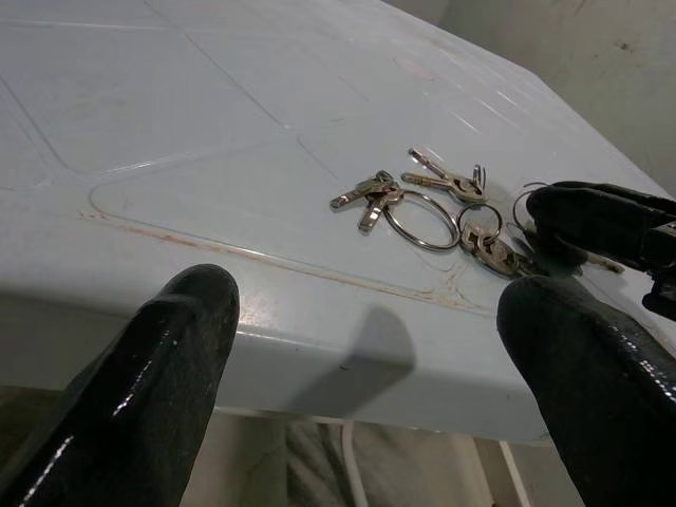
hey which is further back, the point at (659, 76) or the keys located at (421, 206)
(a) the keys located at (421, 206) (b) the point at (659, 76)
=> b
Report the depth value at the point at (395, 118).
(a) 30.8 cm (b) 12.4 cm (c) 19.5 cm (d) 7.8 cm
=> a
depth of the point at (336, 333)
(a) 20.2 cm (b) 29.9 cm (c) 13.7 cm
=> c
In this picture, how far from the camera is the point at (175, 414)?
(a) 10.9 cm (b) 6.9 cm
=> b
